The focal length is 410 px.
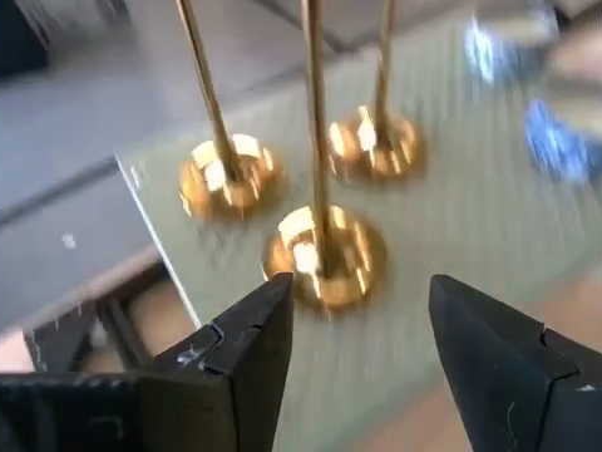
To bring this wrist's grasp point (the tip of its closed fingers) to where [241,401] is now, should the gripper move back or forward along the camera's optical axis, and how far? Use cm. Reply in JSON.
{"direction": "back", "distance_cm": 4.5}

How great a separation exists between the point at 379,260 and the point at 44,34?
9.848ft

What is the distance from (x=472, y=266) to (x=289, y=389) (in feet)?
0.373

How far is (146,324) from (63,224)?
156.0cm

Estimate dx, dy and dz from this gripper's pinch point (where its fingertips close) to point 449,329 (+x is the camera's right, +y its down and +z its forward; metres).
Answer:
(0.017, 0.004, -0.018)

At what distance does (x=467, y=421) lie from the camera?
8.4 cm

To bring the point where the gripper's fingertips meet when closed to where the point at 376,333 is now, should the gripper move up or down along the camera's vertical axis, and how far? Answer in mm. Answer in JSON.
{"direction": "down", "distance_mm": 32}

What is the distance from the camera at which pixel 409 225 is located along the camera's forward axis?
234 millimetres

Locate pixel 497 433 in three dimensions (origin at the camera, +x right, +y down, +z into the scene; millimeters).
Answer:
(36, 38, 72)

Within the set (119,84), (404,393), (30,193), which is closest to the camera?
(404,393)

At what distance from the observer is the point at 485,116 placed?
28.8cm

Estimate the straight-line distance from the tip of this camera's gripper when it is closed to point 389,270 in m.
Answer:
0.112

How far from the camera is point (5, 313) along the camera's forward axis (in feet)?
4.703

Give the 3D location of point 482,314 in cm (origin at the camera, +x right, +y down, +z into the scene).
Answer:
(3.6, 1.8, 7.8)

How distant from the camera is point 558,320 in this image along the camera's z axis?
34.1cm

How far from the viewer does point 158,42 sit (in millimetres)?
2436

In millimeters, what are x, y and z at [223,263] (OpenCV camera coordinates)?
(-42, 21, 228)

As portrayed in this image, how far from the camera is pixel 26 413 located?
0.037m

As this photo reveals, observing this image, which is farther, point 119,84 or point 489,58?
point 119,84

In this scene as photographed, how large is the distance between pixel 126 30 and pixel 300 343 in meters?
2.859

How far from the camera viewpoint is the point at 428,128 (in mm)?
286

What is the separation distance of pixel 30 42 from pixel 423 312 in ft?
8.752

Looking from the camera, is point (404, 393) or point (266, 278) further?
point (266, 278)

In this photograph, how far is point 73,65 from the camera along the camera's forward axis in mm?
2365

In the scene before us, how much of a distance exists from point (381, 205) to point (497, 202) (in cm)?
6.9

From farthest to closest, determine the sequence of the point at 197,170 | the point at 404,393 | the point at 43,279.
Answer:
the point at 43,279 → the point at 197,170 → the point at 404,393

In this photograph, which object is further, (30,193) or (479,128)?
(30,193)
